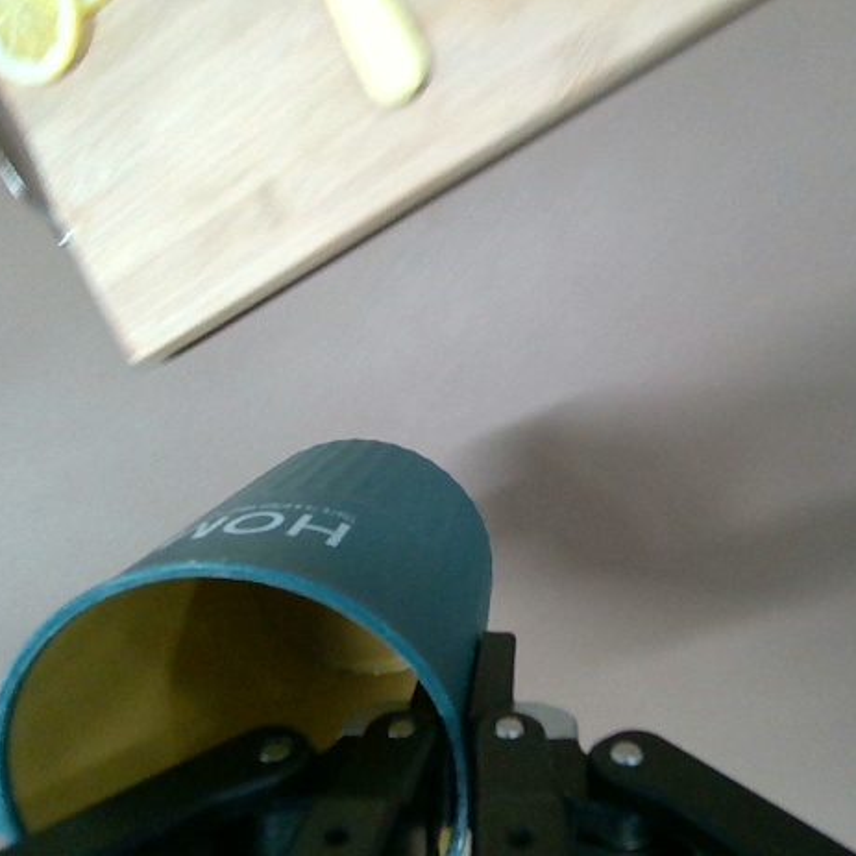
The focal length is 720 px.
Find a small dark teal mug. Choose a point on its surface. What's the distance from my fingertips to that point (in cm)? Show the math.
Where the fingertips would meet: at (477, 675), depth ≈ 16.4 cm
Small dark teal mug: at (328, 592), depth ≈ 11.9 cm
Ahead = object depth - fingertip depth = 11.9 - 16.4 = -4.5 cm
Right of the fingertips ≈ -2.2 cm
Down from the fingertips ≈ -3.0 cm
Distance = √(ahead² + right² + down²) = √((-4.5)² + (-2.2)² + (-3.0)²) = 5.8 cm
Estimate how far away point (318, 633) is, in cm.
22.0
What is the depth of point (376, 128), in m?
0.282
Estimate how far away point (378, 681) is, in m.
0.216
